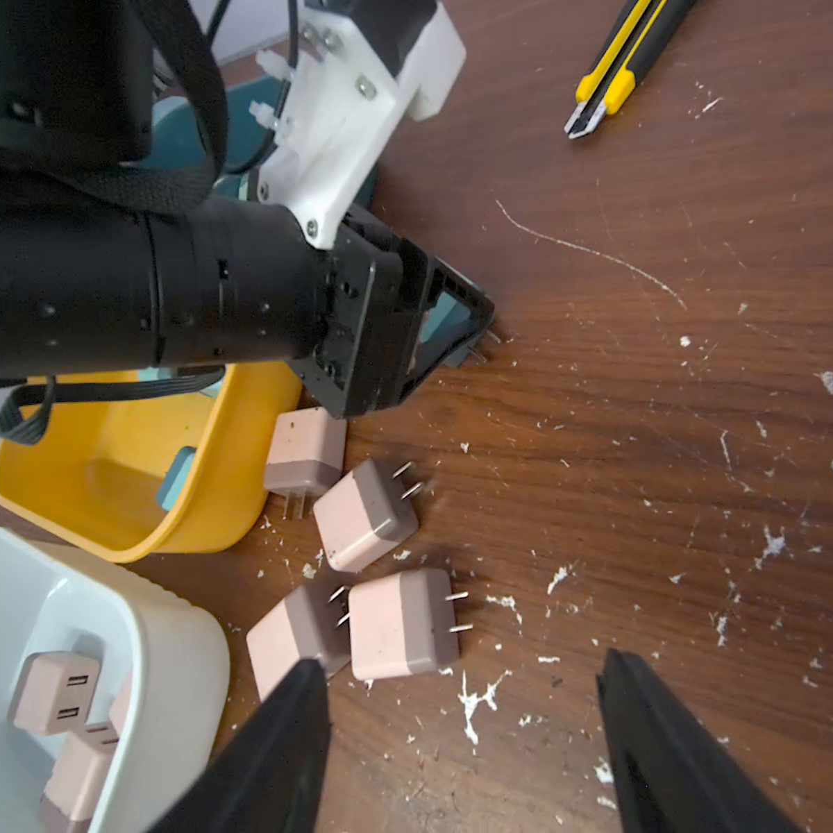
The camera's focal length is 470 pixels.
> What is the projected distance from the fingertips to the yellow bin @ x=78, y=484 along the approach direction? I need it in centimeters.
27.2
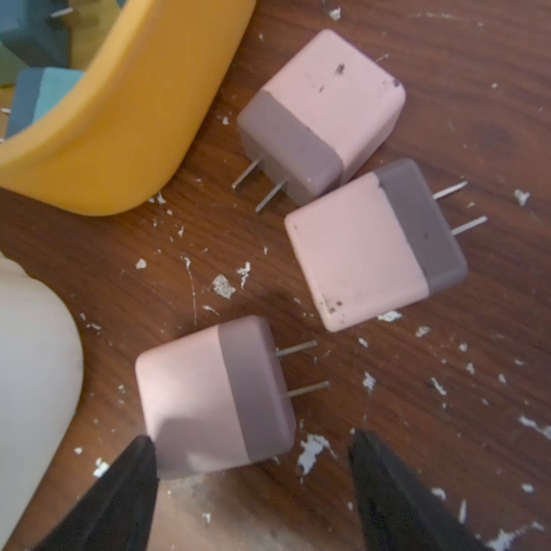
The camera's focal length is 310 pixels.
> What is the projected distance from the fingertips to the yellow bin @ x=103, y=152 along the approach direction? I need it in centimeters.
4.2
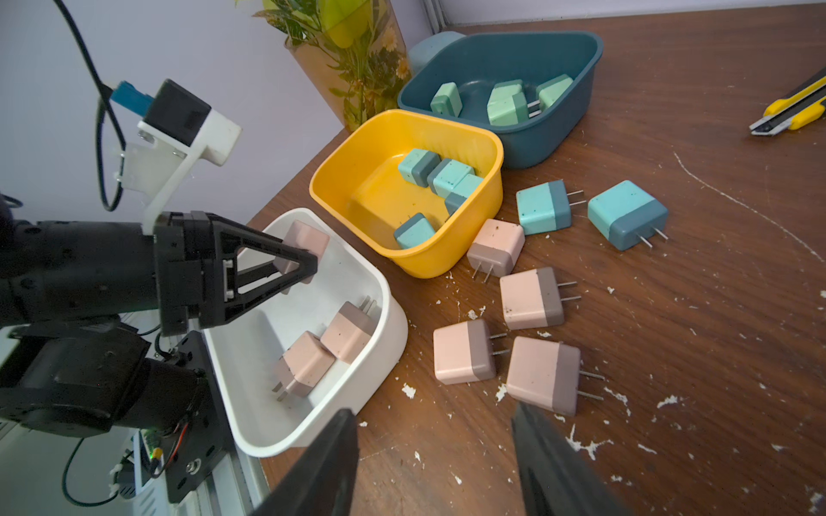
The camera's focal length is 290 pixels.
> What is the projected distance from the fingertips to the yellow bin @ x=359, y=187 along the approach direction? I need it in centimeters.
39.1
